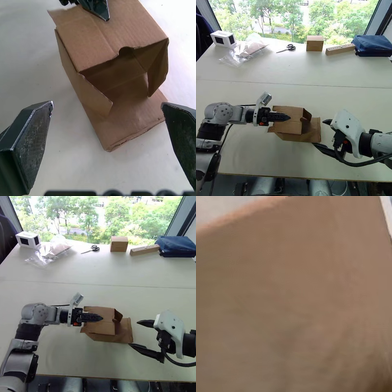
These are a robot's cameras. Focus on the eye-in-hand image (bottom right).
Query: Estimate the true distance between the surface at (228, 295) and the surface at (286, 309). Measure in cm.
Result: 1.3
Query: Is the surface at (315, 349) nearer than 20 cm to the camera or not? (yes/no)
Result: Yes.
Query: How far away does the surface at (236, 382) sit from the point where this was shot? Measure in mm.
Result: 73
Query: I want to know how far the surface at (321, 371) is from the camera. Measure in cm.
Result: 8.2
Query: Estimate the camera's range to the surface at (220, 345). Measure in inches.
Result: 2.9
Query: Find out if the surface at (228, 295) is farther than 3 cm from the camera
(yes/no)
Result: Yes.
